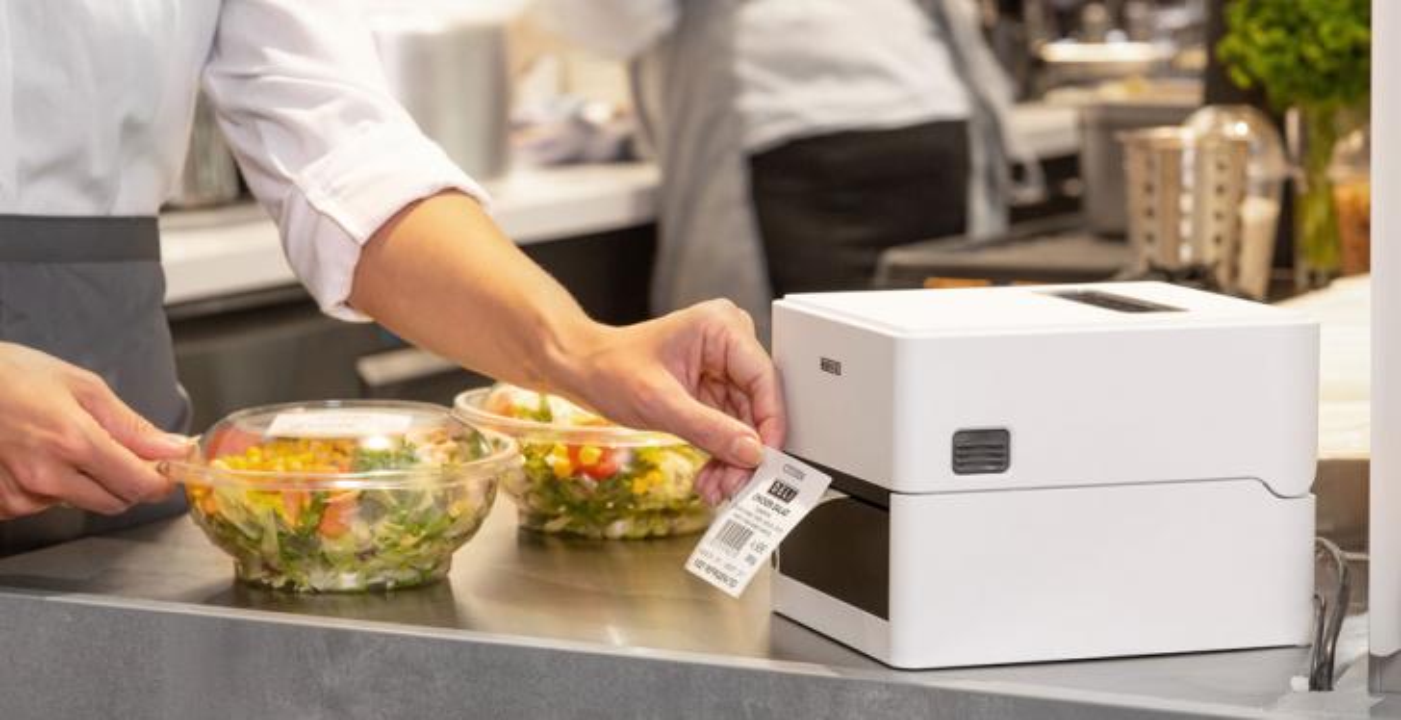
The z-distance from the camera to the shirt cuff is 2.12 m.
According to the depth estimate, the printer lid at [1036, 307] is 1.76 m from the camera.
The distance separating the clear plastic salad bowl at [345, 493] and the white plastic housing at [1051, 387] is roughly 0.39 m.
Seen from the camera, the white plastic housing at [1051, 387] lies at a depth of 1.71 m.
